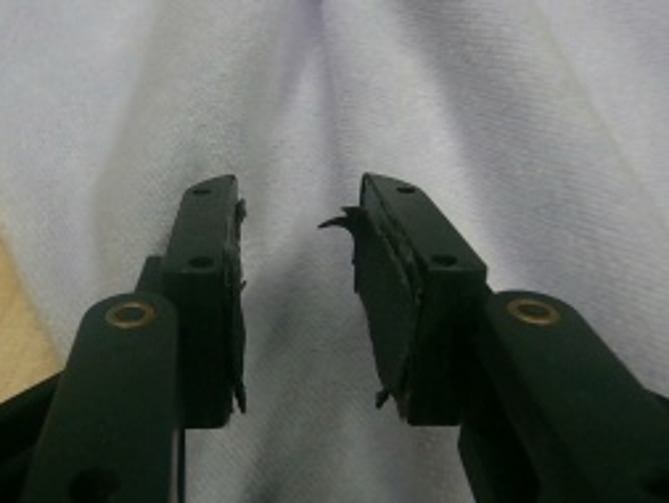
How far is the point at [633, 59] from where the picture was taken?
Roughly 14.3 centimeters.
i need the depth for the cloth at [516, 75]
Roughly 12.5 centimeters.
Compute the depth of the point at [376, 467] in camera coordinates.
Roughly 11.2 centimeters.
